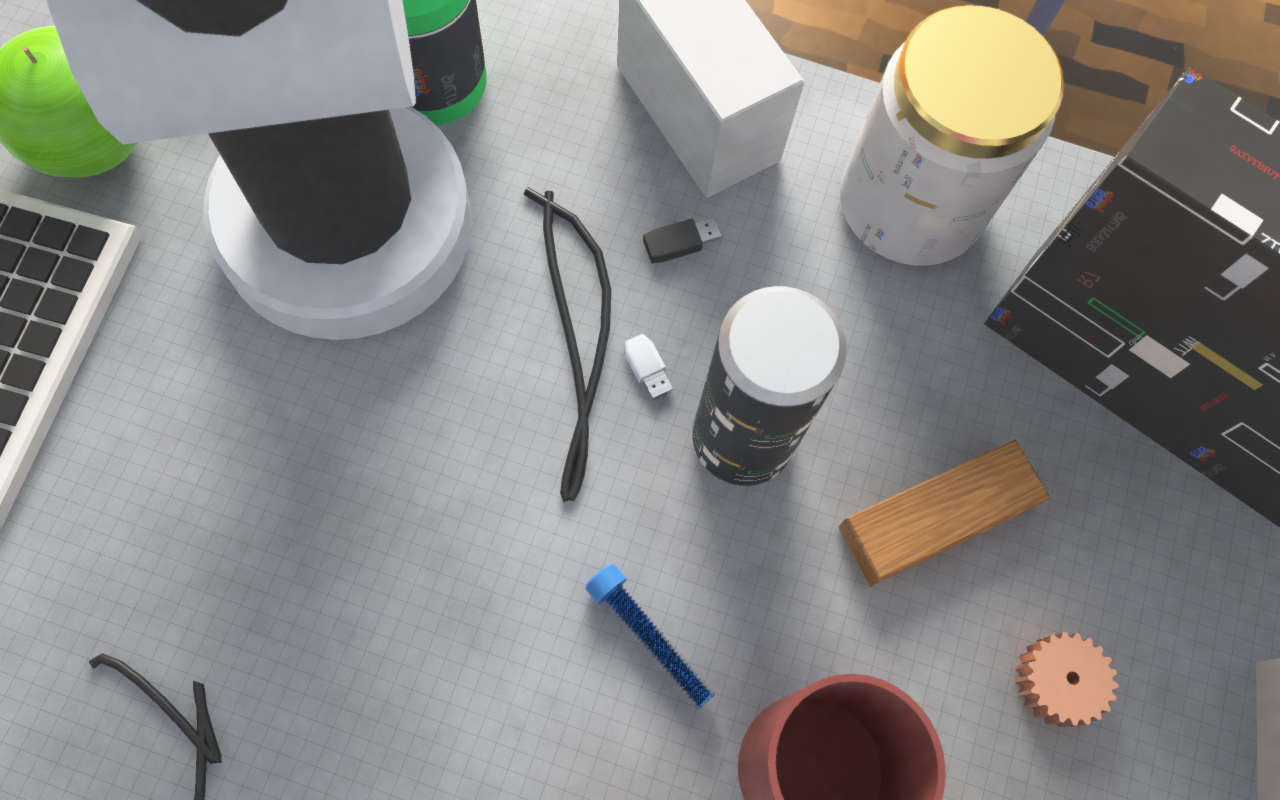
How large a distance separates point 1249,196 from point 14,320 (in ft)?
1.892

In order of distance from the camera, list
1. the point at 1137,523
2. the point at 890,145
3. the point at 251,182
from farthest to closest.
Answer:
the point at 1137,523 → the point at 890,145 → the point at 251,182

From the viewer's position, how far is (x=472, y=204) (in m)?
0.621

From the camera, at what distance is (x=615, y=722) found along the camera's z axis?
53.3 centimetres

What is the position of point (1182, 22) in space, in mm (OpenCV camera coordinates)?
(727, -506, 1496)

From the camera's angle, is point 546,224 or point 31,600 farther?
point 546,224

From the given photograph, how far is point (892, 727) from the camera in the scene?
1.606ft

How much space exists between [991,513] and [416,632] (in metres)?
0.288

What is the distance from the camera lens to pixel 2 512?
547 millimetres

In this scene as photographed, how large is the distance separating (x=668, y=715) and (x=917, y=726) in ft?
0.422

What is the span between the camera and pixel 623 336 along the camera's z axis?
59.9 cm

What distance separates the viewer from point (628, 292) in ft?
1.993

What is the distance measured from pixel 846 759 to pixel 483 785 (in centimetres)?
17.1

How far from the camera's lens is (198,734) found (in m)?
0.519

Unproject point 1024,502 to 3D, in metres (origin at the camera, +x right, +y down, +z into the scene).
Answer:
(0.191, 0.051, 0.556)

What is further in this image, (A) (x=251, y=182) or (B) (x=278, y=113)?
(A) (x=251, y=182)

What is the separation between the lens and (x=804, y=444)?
0.583 metres
